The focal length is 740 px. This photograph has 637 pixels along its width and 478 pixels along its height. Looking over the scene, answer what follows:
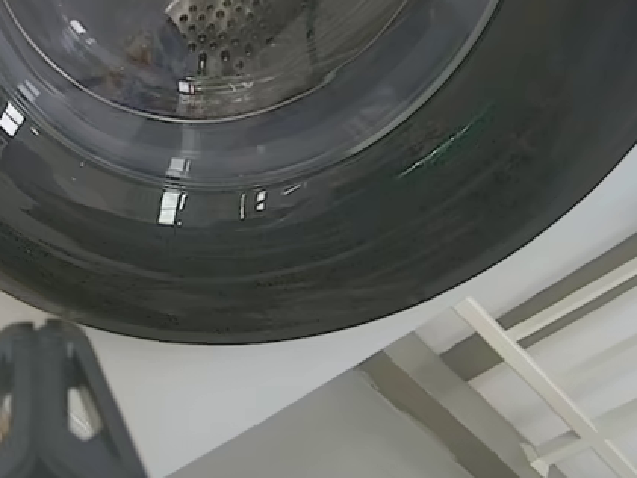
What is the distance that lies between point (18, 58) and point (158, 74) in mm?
86

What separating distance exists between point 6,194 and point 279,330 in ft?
0.611

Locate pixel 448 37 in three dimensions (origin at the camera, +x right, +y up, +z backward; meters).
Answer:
(0.066, 0.107, -0.431)

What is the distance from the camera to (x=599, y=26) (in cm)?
41.1

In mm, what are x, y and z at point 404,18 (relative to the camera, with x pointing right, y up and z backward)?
(45, 120, -436)

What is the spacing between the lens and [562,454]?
5.414 feet

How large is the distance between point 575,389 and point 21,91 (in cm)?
144.5

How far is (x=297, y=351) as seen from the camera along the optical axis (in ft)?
1.808

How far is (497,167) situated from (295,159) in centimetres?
10.5

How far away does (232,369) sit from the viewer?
553 millimetres

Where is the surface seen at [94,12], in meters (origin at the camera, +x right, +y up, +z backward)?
(-0.126, 0.134, -0.416)

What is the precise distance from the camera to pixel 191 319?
46.0 cm

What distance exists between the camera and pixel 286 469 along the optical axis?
1.096 meters

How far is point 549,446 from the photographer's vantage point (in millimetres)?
1664

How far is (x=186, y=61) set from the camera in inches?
17.45

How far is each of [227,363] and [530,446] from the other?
4.132 feet

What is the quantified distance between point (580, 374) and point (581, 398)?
0.194 feet

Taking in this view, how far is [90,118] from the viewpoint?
0.438m
